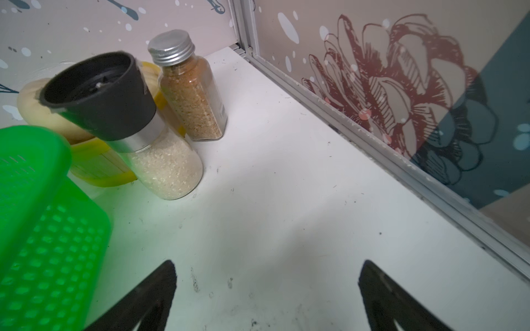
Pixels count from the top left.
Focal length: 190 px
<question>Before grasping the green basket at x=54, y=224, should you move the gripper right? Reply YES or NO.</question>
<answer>NO.</answer>
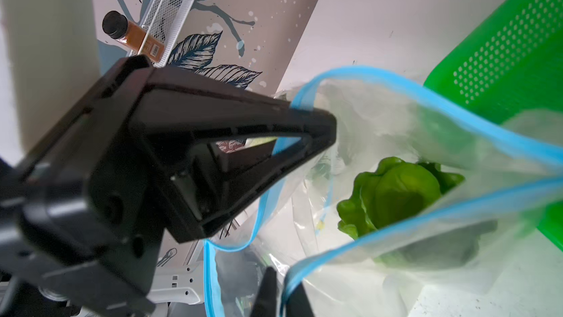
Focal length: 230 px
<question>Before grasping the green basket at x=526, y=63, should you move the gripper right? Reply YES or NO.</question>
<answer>YES.</answer>
